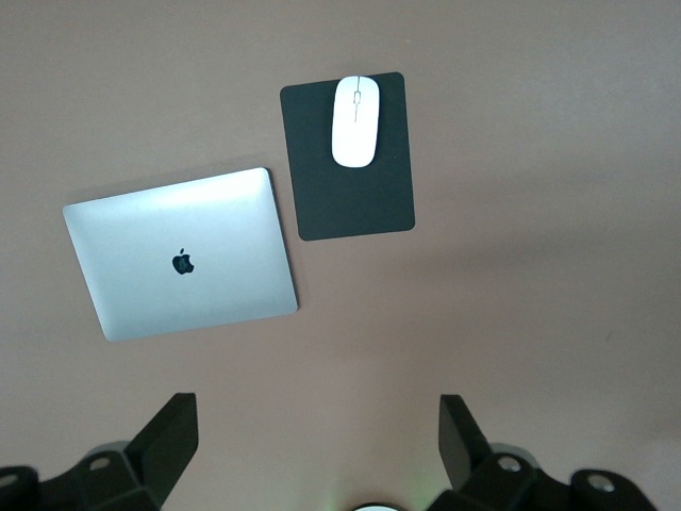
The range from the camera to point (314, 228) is 0.585 metres.
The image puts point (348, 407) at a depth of 0.650 metres.
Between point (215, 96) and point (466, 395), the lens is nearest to point (215, 96).
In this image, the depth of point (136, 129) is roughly 0.561 metres.
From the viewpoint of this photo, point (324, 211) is 0.579 metres away.
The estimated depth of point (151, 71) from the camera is 0.543 metres.
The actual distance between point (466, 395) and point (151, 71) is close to 0.647 metres.
